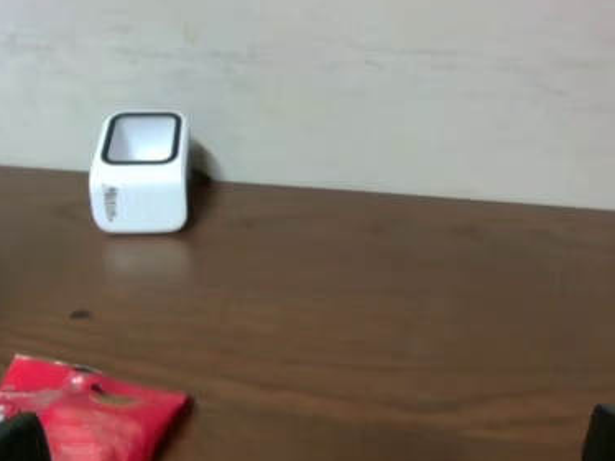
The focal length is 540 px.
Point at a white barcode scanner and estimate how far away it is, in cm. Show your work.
Position in the image: (138, 172)
Edge pixels: (91, 172), (188, 172)
Apparent span = 188 − 91 = 97 px
Physical span ≈ 8.6 cm
Depth = focal length × physical span ÷ apparent span = 540 × 8.6 ÷ 97 = 47.9 cm
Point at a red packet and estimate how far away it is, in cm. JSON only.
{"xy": [106, 415], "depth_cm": 27.1}
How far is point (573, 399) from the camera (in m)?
0.332
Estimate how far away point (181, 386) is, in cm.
33.6
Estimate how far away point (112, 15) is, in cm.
54.6
